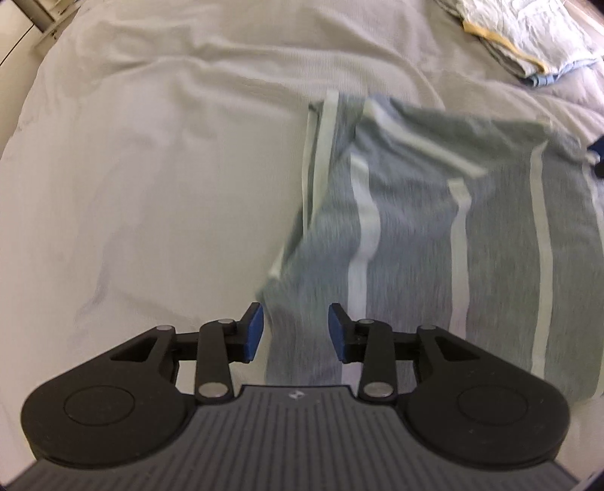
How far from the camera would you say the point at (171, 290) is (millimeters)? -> Approximately 214 millimeters.
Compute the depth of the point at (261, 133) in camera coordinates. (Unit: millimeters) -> Looks like 226 millimeters.
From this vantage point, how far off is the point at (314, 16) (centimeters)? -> The camera is 23.0 centimeters from the point at (314, 16).
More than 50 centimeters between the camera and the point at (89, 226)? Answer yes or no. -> No.
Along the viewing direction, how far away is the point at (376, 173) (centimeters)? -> Depth: 19.9 centimeters.
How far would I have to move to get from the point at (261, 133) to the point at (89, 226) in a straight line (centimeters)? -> That's roughly 21.0 centimeters.
